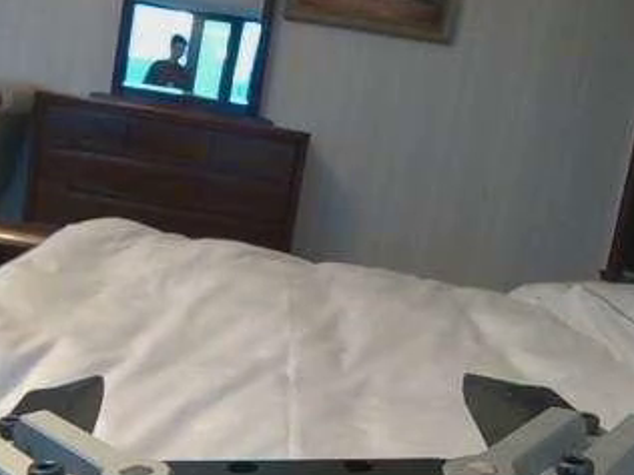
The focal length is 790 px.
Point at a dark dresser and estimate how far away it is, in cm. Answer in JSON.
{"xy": [169, 169], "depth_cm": 334.2}
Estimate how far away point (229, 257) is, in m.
1.651
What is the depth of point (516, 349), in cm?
130.6
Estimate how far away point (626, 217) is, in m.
3.629
